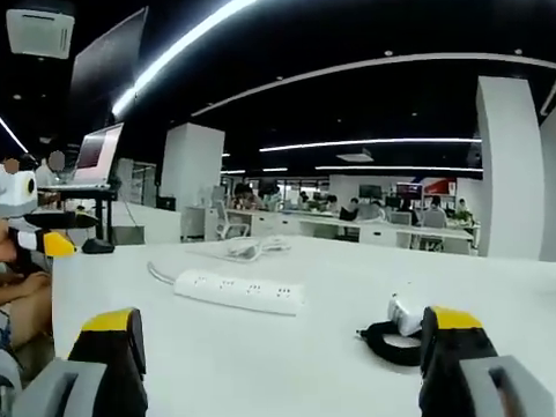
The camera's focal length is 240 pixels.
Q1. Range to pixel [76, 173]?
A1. 32.0 inches

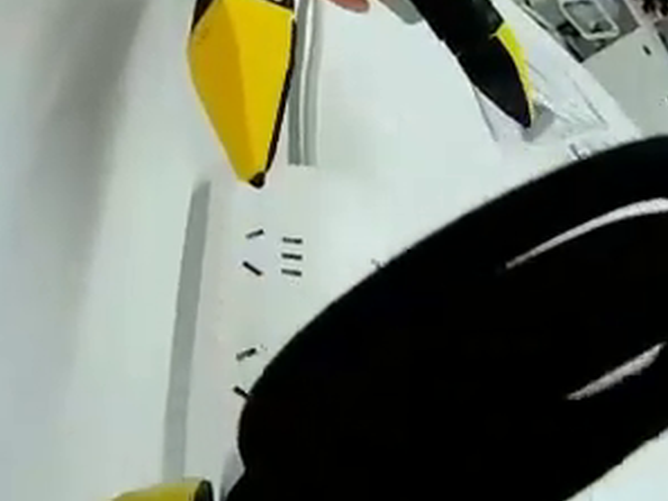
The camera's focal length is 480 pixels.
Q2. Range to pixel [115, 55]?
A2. 7.7 inches

